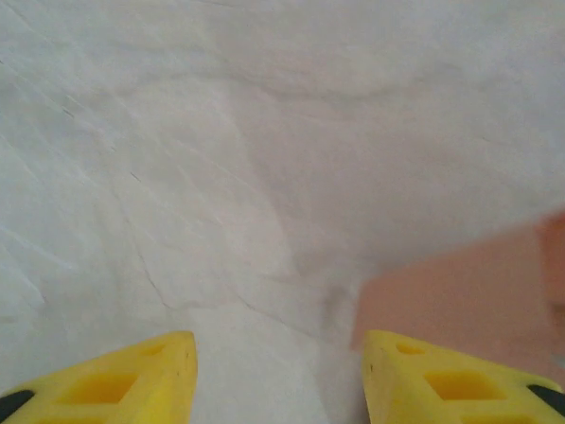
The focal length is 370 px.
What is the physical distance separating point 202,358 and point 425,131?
0.679 feet

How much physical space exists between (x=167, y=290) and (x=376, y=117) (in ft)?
0.548

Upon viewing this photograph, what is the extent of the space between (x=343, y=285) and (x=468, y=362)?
13.6cm

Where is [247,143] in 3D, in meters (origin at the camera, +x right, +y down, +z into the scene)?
(-0.019, -0.036, 0.196)

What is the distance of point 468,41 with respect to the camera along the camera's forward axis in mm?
307

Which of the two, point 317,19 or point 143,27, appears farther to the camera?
point 317,19

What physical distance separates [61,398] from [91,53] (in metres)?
0.158

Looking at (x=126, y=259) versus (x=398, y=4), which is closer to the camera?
(x=126, y=259)

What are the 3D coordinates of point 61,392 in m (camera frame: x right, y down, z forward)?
(-0.038, 0.031, 0.063)

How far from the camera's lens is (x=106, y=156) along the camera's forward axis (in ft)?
0.536

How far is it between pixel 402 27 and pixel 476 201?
13.8 cm

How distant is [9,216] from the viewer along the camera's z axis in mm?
143

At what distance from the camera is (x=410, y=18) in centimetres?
27.8

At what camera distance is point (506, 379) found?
0.216 ft

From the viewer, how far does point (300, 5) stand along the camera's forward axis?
231 millimetres

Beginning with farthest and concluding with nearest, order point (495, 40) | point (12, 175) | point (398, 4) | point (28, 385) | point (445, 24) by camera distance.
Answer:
1. point (495, 40)
2. point (445, 24)
3. point (398, 4)
4. point (12, 175)
5. point (28, 385)

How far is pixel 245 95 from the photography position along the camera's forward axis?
0.201 m

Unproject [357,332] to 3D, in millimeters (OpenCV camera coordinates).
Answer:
(41, 67, 206)

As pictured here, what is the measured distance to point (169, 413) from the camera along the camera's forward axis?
0.074 m

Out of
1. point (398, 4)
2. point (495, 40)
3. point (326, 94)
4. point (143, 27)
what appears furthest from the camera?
point (495, 40)

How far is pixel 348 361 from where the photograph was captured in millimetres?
200

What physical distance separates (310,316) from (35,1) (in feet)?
0.646

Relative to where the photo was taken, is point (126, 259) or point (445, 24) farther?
point (445, 24)
